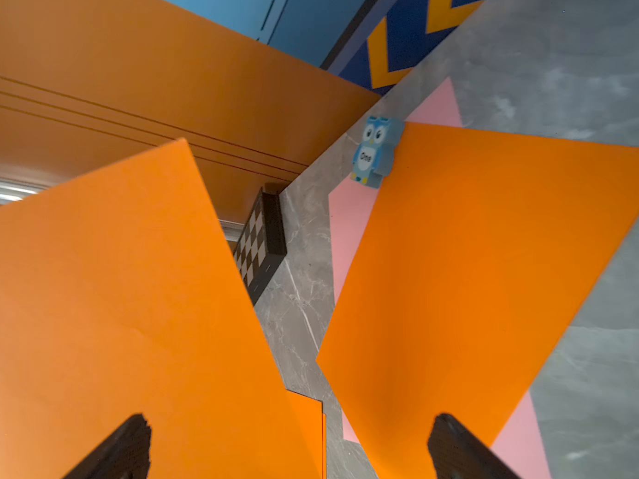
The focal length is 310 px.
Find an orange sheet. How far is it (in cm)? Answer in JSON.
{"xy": [504, 217], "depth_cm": 22.1}
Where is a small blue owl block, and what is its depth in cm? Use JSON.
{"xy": [375, 155], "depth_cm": 33.9}
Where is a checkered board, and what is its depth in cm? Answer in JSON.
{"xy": [261, 250], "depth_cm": 60.2}
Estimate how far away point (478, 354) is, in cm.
22.4
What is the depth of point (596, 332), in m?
0.168
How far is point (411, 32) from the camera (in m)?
0.313
